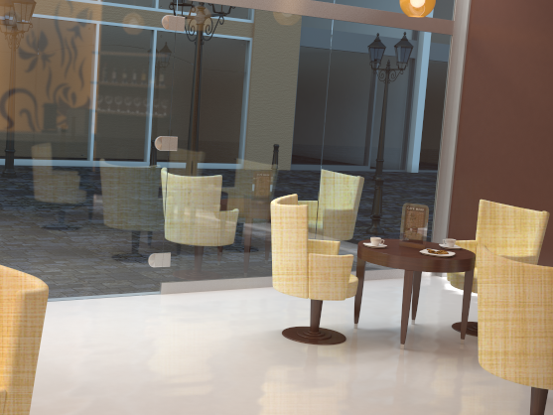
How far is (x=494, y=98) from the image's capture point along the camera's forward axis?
8.81 meters

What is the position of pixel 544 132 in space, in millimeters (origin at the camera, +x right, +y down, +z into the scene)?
(2475, -694, 8331)

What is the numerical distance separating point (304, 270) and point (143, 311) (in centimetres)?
148

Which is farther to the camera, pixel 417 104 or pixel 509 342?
pixel 417 104

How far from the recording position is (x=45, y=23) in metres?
6.63

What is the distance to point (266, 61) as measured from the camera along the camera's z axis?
7837 millimetres

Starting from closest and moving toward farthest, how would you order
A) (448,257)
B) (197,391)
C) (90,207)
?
(197,391) < (448,257) < (90,207)

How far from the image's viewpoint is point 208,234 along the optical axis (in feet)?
25.4

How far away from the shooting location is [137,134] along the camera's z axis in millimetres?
7208

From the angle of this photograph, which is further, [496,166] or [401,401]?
[496,166]

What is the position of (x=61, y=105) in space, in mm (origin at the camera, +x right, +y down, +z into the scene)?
(-1685, -796, 6796)

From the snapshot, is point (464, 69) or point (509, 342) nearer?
point (509, 342)

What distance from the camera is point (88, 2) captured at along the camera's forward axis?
22.3 feet

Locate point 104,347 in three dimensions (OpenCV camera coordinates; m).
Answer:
(-1.15, 0.94, 5.84)

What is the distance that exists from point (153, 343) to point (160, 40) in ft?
8.50

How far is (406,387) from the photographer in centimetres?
555

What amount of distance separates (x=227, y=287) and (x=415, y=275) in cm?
175

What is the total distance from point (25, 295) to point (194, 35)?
15.7 feet

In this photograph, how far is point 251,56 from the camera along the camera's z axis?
7738 millimetres

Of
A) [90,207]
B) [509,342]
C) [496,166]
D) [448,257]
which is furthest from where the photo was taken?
[496,166]

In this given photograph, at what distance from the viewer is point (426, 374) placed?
586 cm

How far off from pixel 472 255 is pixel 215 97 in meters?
2.55

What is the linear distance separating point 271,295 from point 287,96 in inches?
70.9
